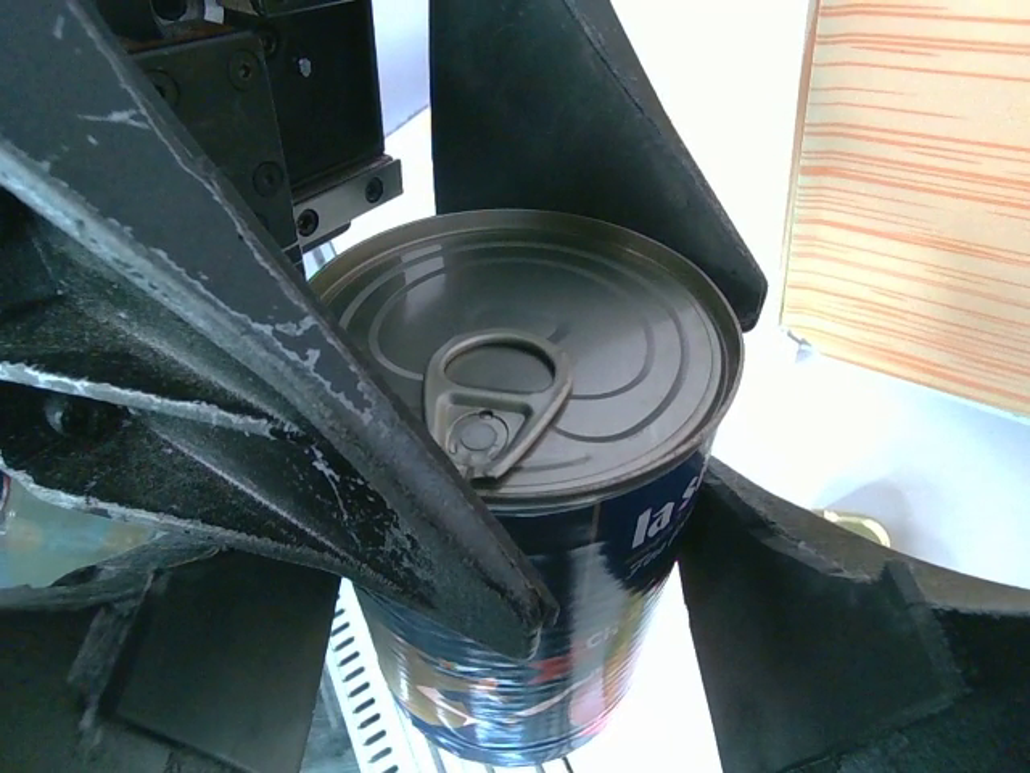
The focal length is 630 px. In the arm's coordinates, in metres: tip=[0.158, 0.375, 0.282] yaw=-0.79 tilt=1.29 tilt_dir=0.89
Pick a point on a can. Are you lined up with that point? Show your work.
Can: at (564, 350)
Where the gripper would land if lowered vertically: (512, 457)
Error right in the image ≈ 0.029 m
Error up in the image ≈ -0.001 m
Image right, in the arm's axes = (cos(yaw), sin(yaw)) = (cos(-0.79), sin(-0.79)) = (0.704, -0.710)
Image up, in the arm's axes = (-sin(yaw), cos(yaw)) = (0.710, 0.704)
Move = error right × image right + error up × image up = 0.029 × (0.704, -0.710) + (-0.001) × (0.710, 0.704) = (0.020, -0.021) m
Target = tip + move = (0.158, 0.375) + (0.020, -0.021) = (0.178, 0.354) m
Distance to move = √(0.020² + (-0.021)²) = 0.029 m
Lined up (within 0.02 m)? 0.029 ≥ 0.02, so no
